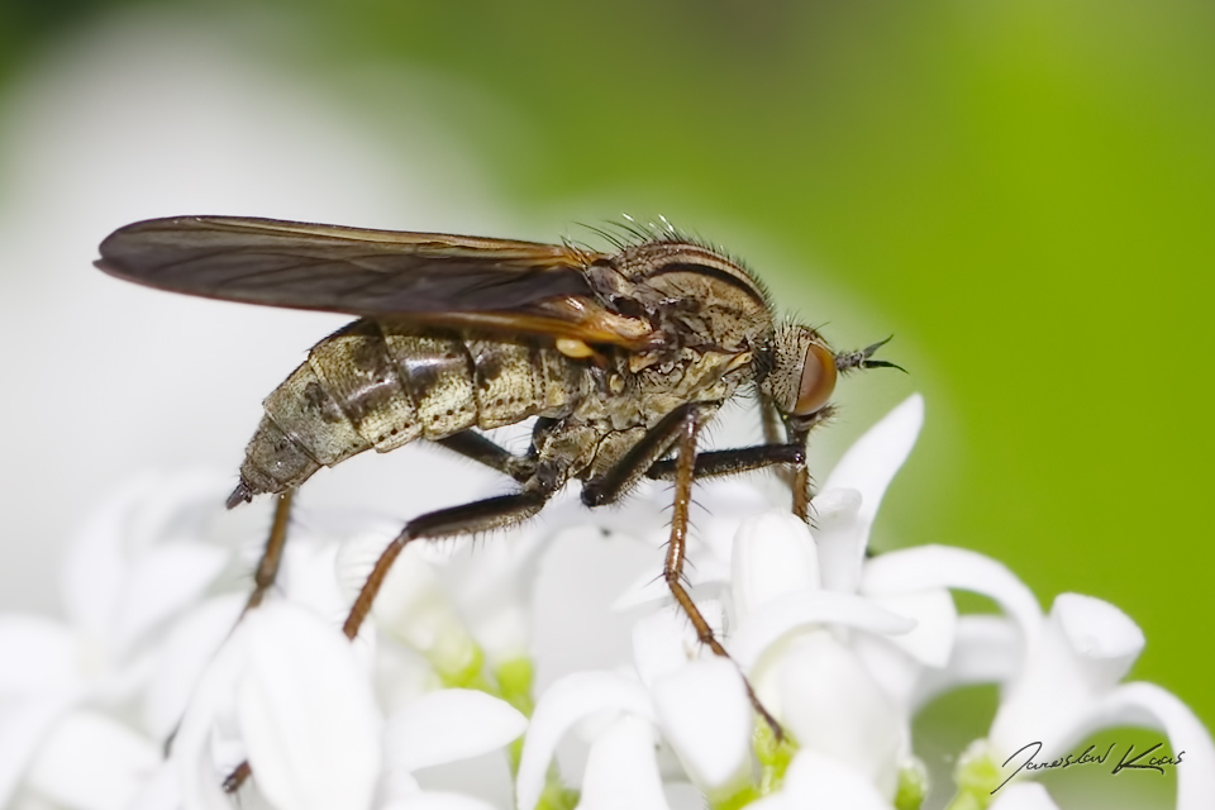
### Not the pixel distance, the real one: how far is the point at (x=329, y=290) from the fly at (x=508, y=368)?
Around 0.2 in

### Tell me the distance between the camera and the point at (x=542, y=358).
Around 1.9 in

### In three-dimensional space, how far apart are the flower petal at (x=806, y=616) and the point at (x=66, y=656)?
Around 0.6 in

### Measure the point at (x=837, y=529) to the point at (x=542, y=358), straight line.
Around 0.3 in

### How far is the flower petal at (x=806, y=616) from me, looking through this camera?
Around 1.6 in

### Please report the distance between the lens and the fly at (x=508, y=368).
Around 1.9 in

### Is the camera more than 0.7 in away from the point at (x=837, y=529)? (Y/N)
Y

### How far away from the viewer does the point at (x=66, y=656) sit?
Around 1.9 in

